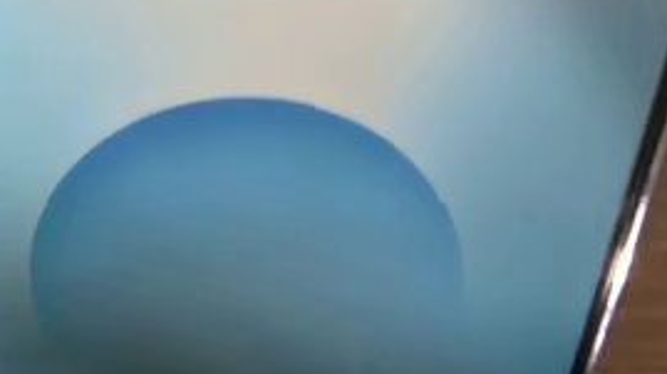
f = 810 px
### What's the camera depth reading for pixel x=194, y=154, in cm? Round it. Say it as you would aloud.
Seven centimetres.

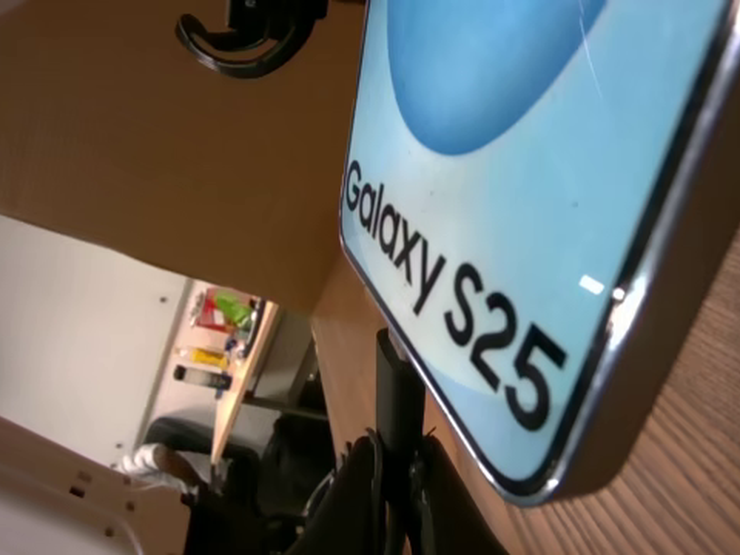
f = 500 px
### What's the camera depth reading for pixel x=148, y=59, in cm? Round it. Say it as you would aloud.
Sixty-seven centimetres.

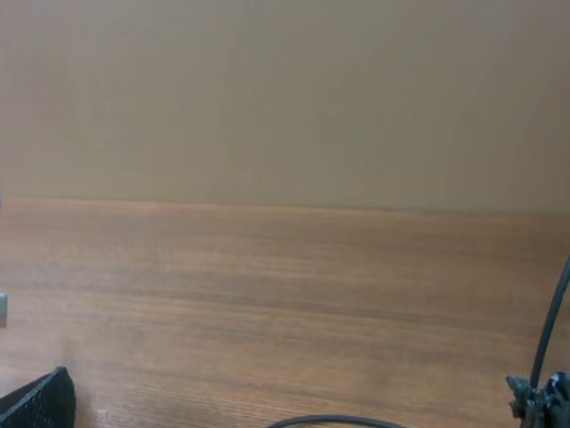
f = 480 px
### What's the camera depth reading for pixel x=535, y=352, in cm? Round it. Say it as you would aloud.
Thirty-six centimetres.

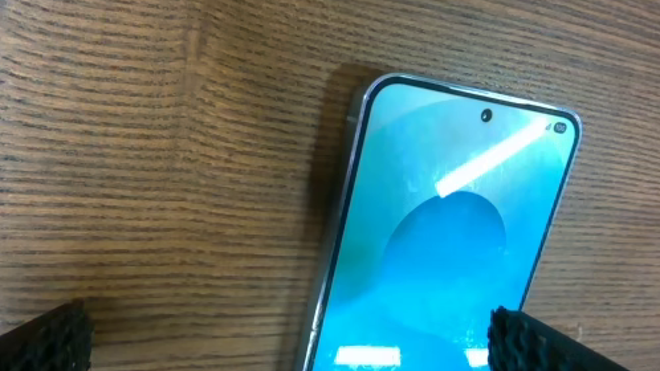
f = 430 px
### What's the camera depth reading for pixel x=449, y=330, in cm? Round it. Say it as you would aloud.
Thirteen centimetres.

